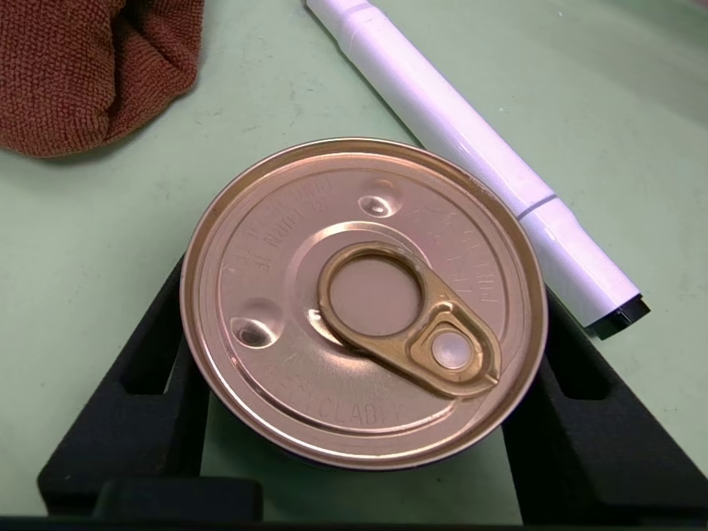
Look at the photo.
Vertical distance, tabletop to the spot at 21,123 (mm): 22
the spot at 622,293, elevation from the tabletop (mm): 15
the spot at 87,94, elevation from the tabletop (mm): 25
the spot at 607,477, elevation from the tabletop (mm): 47
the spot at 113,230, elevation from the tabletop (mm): 0
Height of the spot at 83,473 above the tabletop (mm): 43
